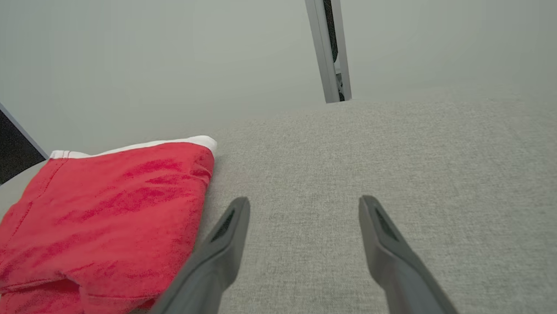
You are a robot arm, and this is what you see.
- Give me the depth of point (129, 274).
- Approx. 6.5 in.
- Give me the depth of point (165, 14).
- Approx. 23.0 in.
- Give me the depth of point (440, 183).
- Approx. 7.3 in.
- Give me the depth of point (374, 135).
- Approx. 10.3 in.
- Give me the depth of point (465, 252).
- Approx. 5.6 in.
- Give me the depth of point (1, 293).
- Approx. 7.4 in.
